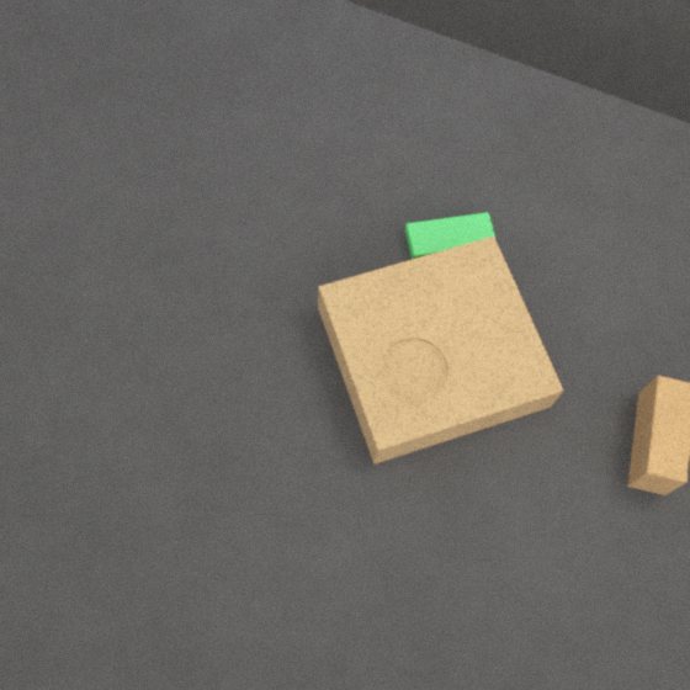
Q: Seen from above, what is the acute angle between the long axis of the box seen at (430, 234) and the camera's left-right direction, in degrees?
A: 10
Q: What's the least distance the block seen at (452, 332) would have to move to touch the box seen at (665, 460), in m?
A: 0.061
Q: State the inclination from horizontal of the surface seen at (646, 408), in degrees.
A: 90
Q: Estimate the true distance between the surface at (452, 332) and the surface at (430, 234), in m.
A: 0.095
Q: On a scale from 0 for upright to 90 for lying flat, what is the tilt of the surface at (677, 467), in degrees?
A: 90
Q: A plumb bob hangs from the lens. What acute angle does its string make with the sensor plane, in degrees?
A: 68
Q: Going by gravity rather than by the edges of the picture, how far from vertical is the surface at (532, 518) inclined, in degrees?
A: 90
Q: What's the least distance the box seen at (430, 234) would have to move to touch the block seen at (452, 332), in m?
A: 0.005
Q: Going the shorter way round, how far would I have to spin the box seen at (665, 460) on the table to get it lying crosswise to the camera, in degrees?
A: 77
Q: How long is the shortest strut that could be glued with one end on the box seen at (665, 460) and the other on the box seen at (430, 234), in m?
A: 0.152
